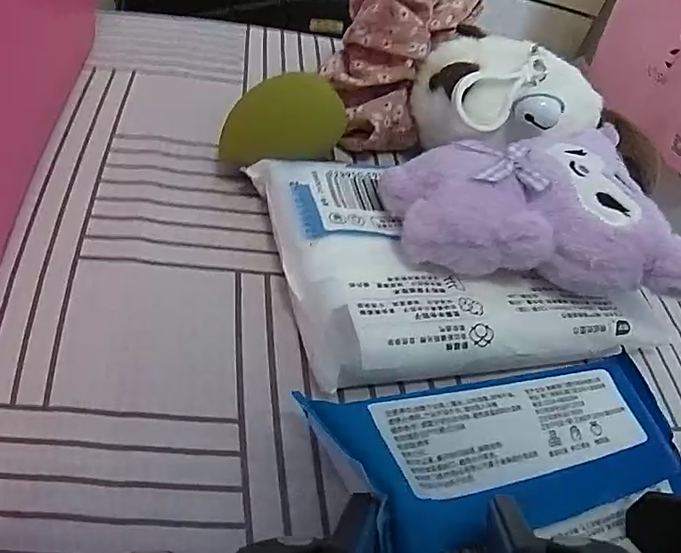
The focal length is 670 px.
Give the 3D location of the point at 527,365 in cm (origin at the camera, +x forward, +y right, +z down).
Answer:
(21.1, 6.1, 2.9)

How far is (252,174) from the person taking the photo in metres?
0.24

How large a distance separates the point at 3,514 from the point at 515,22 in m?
1.21

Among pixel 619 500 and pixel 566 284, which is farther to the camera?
pixel 566 284

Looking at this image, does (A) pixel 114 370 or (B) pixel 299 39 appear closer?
(A) pixel 114 370

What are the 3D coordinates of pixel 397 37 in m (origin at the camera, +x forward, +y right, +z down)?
(0.265, 0.022, -0.100)

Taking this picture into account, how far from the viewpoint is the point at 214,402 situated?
0.602 ft

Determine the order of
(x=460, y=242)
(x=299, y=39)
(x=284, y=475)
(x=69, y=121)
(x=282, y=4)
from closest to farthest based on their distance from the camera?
(x=284, y=475) → (x=460, y=242) → (x=69, y=121) → (x=299, y=39) → (x=282, y=4)

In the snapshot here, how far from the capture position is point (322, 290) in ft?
0.67

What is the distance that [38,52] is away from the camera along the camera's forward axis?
0.685 ft

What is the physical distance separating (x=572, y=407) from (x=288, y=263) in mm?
100

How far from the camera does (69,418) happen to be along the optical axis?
0.552 ft

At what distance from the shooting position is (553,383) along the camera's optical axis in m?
0.20

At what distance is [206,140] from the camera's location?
0.28 metres

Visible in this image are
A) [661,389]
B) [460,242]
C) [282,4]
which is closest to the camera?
[460,242]

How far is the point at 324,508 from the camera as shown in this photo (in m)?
0.17

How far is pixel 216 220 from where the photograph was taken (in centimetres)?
24.1

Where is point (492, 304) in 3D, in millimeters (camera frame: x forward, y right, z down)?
(213, 49, 9)

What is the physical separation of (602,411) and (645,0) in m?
0.93

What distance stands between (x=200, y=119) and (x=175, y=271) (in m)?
0.10

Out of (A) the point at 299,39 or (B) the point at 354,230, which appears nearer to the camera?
(B) the point at 354,230

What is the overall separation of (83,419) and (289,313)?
0.08m

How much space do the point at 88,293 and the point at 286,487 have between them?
0.09 m
